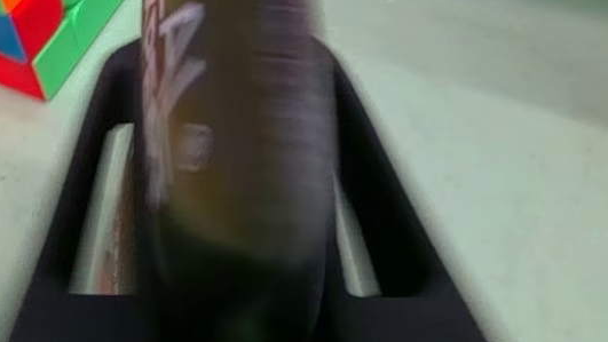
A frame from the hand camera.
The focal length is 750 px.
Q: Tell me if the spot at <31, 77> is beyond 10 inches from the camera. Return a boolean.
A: False
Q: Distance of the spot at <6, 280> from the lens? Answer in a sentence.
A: It's 6.7 inches away.
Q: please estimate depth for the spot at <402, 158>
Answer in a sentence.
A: I'd estimate 7.7 inches.
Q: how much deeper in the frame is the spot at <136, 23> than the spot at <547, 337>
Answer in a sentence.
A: The spot at <136, 23> is 1.6 inches farther back.
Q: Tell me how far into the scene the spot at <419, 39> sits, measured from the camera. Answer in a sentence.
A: The camera is 8.5 inches from the spot at <419, 39>.
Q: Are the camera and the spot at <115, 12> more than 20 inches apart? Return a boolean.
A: False
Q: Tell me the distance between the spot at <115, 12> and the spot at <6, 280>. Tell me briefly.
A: About 3.5 inches apart.
